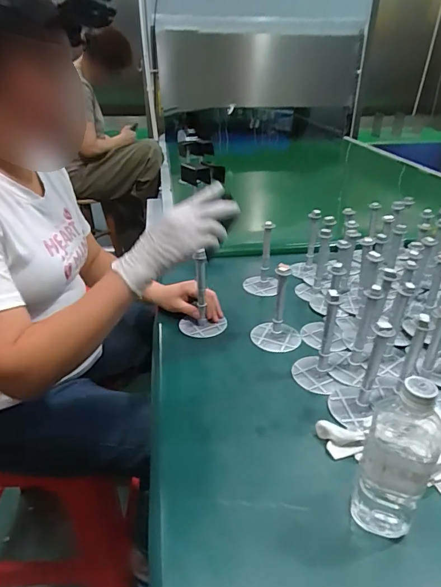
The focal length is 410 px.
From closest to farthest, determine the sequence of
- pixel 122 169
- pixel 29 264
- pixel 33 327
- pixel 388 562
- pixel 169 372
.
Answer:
pixel 388 562
pixel 33 327
pixel 29 264
pixel 169 372
pixel 122 169

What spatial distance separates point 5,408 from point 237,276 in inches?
23.16

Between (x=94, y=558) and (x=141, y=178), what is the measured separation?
160.6cm

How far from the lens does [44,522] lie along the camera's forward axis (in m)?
1.22

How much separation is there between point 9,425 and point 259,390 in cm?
44.0

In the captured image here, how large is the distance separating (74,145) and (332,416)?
666 mm

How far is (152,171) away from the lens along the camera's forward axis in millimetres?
2037

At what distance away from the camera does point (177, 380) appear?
2.322 ft

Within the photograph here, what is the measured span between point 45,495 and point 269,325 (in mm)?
967

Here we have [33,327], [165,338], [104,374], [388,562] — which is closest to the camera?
[388,562]

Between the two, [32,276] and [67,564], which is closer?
[32,276]

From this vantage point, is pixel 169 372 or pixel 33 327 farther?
pixel 169 372

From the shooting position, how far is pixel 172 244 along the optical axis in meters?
0.61

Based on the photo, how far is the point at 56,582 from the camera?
0.99 metres

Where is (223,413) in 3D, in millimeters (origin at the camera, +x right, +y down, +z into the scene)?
(4, 185, 627)

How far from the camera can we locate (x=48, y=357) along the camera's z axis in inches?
22.51

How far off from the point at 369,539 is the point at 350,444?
12.2 cm

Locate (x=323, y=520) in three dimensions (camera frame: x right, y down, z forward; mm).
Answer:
(120, 264, 472)

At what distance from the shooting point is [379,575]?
42.6cm

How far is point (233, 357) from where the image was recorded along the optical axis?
73.9 centimetres

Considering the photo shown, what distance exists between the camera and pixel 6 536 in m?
1.17

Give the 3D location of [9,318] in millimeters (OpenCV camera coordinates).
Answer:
(-293, 35, 566)
